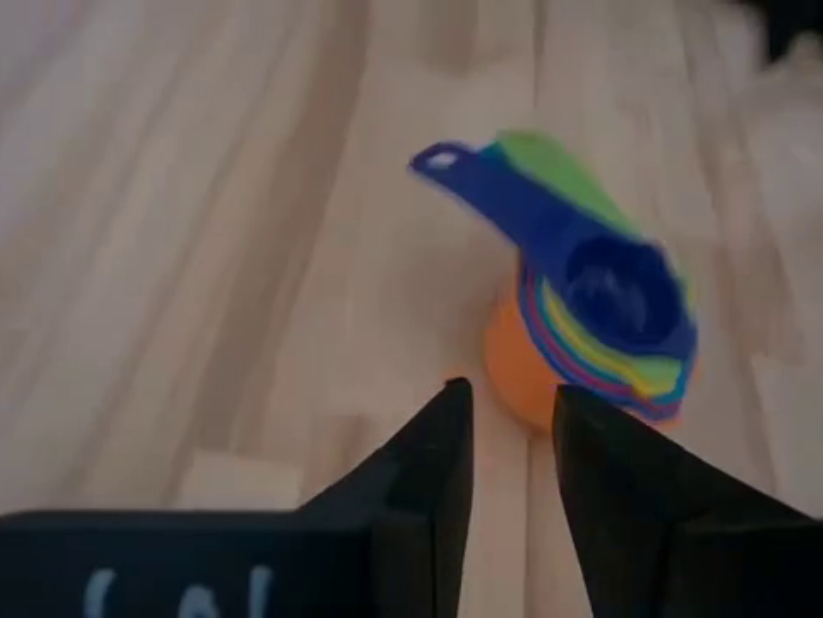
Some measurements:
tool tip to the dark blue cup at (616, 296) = 0.130m
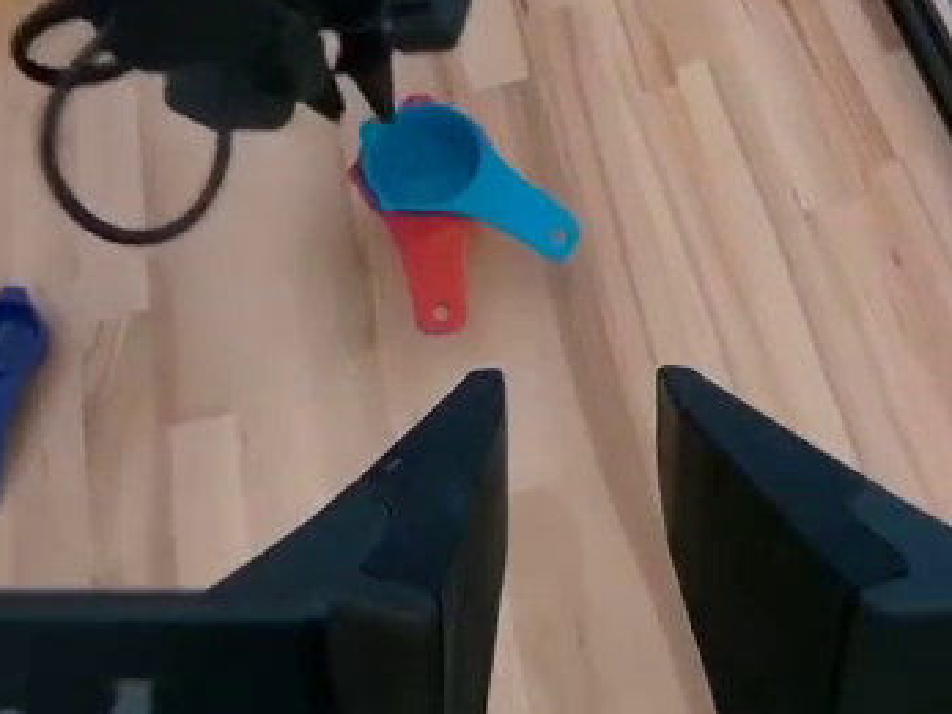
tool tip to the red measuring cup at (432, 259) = 0.402m
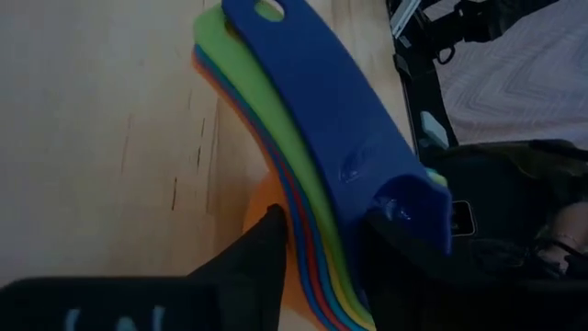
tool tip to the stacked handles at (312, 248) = 0.018m
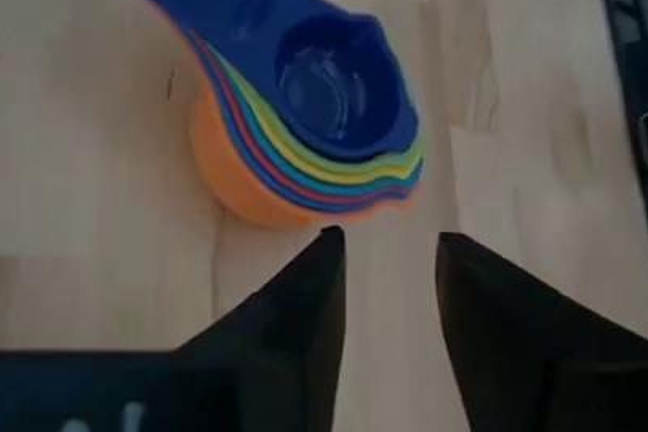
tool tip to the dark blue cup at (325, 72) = 0.099m
